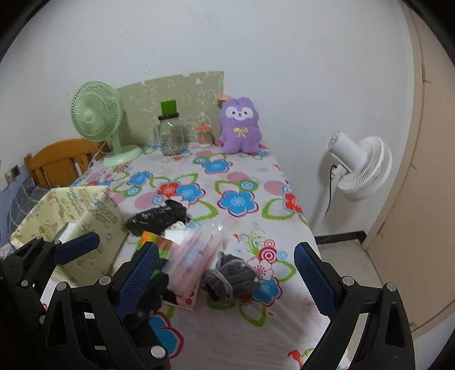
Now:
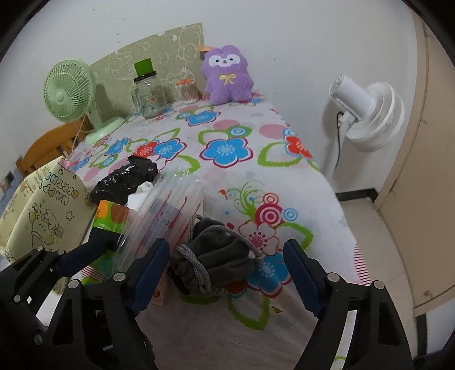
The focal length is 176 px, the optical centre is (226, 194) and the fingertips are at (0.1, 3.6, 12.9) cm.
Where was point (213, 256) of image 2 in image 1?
[235, 278]
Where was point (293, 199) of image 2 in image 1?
[285, 245]
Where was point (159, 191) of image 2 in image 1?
[195, 232]
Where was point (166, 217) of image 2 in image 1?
[198, 248]
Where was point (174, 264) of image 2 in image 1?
[210, 281]
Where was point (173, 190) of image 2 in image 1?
[203, 231]
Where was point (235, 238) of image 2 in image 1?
[248, 268]
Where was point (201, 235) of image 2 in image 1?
[227, 265]
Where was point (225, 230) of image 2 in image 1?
[242, 263]
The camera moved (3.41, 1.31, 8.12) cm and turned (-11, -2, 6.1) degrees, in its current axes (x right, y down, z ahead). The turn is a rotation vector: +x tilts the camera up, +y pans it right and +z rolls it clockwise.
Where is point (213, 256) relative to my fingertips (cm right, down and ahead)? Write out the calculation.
In image 1: (235, 278)
Lens distortion: too large to triangulate
Depth ≈ 11.6 cm
Right of the camera ≈ -0.9 cm
Down from the camera ≈ 4.3 cm
Offset = (right, down, depth) - fingertips = (-0.9, 4.3, 11.6) - (0.1, 3.6, 12.9) = (-1.0, 0.7, -1.3) cm
Between the fingers? yes
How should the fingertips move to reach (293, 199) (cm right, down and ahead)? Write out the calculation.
In image 1: (285, 245)
Lens distortion: small
Corrected for the turn = (285, 245) rotated by (11, 2, -6.1) degrees = (293, 204)
Shift in y = 204 - 199 = 5 px, too small to triangulate
Depth ≈ 18.3 cm
Right of the camera ≈ 7.4 cm
Down from the camera ≈ 0.5 cm
Offset = (right, down, depth) - fingertips = (7.4, 0.5, 18.3) - (0.1, 3.6, 12.9) = (7.3, -3.1, 5.4) cm
Between the fingers? no
